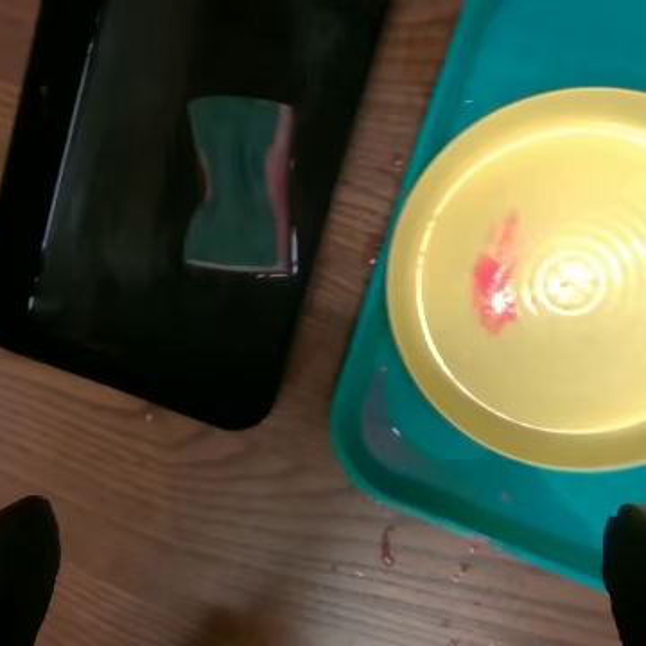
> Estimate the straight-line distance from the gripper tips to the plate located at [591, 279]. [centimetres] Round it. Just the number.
25
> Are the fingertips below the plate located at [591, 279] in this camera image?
yes
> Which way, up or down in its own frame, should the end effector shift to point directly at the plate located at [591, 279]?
down
